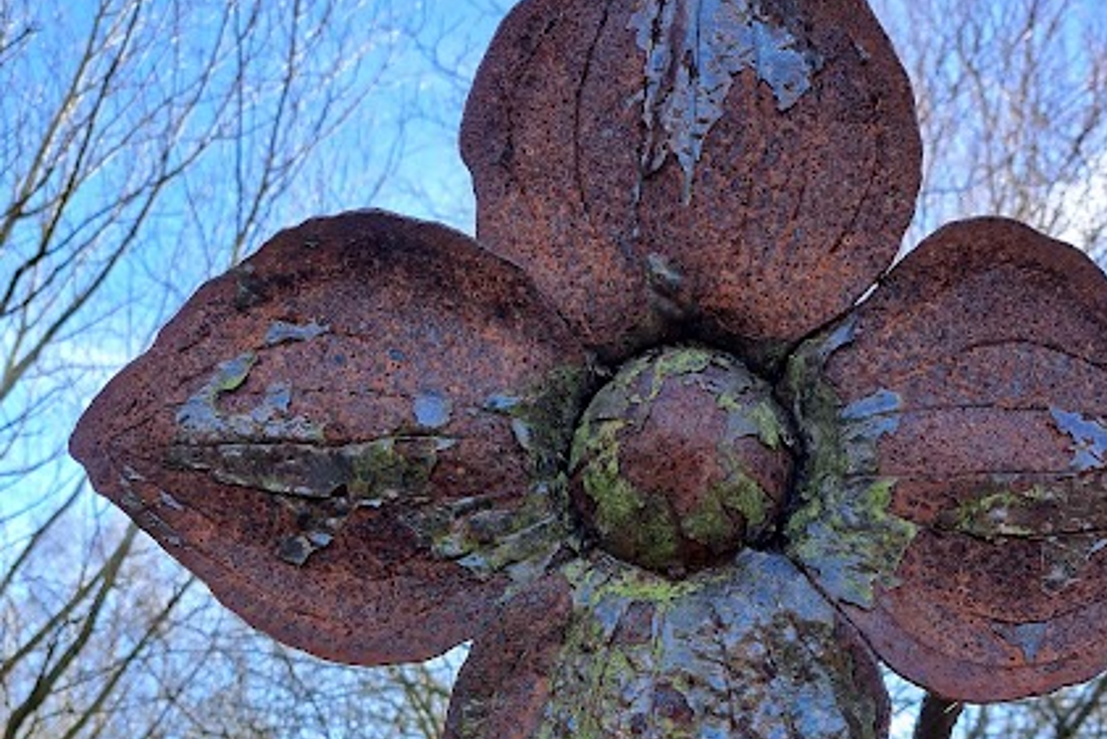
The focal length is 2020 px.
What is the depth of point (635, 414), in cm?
102.6
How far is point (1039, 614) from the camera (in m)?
0.965
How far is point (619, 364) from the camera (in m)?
1.078
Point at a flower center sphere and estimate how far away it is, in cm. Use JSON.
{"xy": [682, 461], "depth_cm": 99.9}
